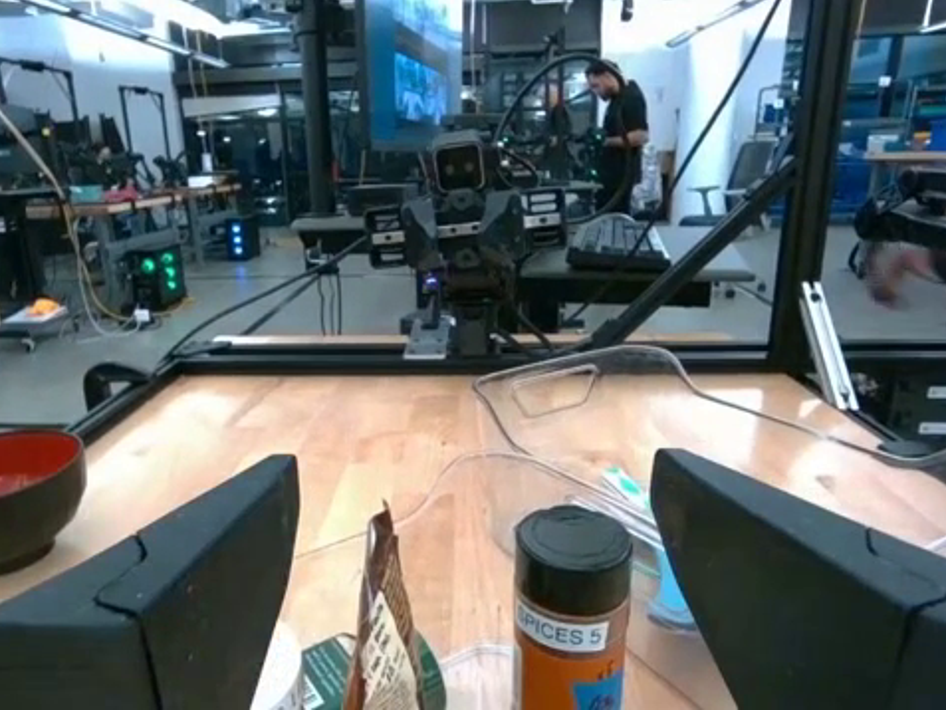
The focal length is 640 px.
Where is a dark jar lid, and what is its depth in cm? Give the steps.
Location: (572, 540)
Opposite edges: (516, 561), (629, 561)
Apparent size = 629 - 516 = 113 px
Actual size: about 4.2 cm
Depth = focal length * actual size / apparent size = 640 * 4.2 / 113 = 23.8 cm
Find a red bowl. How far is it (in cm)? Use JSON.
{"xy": [2, 498], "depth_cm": 37.7}
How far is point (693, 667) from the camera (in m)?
0.325
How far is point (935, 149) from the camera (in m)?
3.662
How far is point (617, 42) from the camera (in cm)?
476.7
